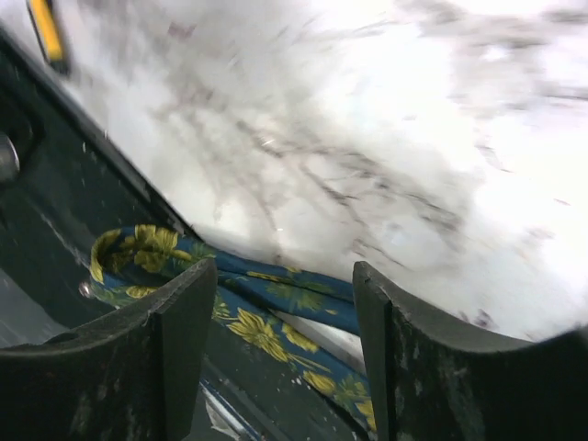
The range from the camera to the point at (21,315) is eleven inches.
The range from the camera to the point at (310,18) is seven inches.
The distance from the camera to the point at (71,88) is eight inches.
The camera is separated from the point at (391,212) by seven inches.
